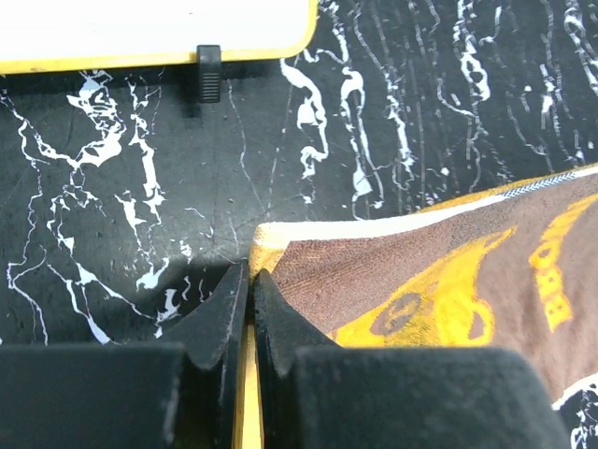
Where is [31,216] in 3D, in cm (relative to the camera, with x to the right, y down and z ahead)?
(-14.1, -0.4, 19.9)

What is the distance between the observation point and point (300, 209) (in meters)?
0.27

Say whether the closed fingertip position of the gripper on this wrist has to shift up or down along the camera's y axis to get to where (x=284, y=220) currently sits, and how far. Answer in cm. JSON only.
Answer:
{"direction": "up", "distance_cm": 2.3}

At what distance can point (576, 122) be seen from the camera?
1.352ft

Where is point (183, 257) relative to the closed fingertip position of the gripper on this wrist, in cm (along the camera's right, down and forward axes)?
(-5.0, -0.1, 8.4)

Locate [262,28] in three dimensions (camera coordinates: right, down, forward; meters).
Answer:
(-0.022, -0.114, 0.234)

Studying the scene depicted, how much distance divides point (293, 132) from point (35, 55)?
0.16m

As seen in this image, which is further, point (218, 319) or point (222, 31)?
point (222, 31)

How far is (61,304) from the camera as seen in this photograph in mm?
200

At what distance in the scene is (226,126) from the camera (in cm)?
25.5

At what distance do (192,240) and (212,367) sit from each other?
17.9cm

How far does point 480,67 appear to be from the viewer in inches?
14.39

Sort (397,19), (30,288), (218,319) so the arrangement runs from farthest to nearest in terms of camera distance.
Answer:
(397,19) > (30,288) > (218,319)

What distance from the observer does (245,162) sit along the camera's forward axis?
0.26m

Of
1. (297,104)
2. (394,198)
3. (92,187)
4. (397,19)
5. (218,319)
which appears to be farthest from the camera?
(397,19)

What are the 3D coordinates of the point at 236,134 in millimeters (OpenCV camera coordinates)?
(-40, -58, 257)

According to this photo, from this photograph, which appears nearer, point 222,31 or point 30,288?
point 30,288

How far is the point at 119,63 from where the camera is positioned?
20.2 centimetres

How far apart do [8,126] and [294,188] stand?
0.556ft

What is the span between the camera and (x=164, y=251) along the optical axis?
0.746ft

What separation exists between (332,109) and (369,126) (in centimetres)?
3.2

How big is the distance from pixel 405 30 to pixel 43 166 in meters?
0.28

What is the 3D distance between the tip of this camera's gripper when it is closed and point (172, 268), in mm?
97

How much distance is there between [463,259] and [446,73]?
15.4cm

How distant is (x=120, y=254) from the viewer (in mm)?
216

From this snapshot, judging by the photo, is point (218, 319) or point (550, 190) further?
point (550, 190)

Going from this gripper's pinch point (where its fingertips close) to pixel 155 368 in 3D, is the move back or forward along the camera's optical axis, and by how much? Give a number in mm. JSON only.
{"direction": "back", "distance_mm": 109}
